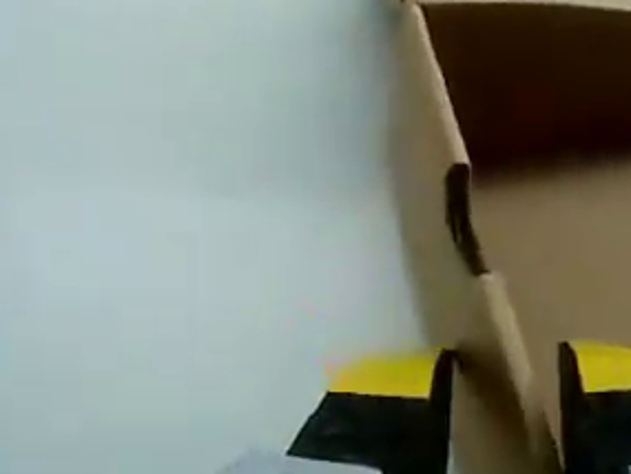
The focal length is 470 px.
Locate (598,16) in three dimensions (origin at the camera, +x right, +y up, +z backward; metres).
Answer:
(0.102, 0.082, -0.137)

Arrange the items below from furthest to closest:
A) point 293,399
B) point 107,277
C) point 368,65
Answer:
point 368,65
point 107,277
point 293,399

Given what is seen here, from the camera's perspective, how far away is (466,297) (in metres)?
0.114

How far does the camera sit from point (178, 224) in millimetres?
203

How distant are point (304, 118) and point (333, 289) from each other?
85 mm

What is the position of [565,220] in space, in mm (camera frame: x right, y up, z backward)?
(109, 5, -186)

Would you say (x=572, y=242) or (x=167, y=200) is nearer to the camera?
(x=572, y=242)

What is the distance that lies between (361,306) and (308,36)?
0.153 metres

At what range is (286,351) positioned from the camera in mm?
178

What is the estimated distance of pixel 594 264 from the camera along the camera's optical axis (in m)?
0.176

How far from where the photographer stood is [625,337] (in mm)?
161

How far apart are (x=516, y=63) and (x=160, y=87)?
0.598ft

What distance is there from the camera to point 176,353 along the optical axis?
0.180 meters

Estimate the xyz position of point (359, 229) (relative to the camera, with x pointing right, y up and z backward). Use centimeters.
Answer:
(1.9, 0.3, -19.7)

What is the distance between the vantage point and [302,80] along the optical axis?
0.234m

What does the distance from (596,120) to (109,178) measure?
0.235 m

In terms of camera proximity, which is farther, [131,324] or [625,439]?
[131,324]

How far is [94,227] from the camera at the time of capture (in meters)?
0.205

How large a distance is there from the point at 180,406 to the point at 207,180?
0.321 feet

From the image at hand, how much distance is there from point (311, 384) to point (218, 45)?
183 mm

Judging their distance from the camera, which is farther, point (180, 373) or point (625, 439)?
point (180, 373)

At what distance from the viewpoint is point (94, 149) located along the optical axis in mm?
223

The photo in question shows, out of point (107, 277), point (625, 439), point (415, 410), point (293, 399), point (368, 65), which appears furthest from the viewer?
point (368, 65)
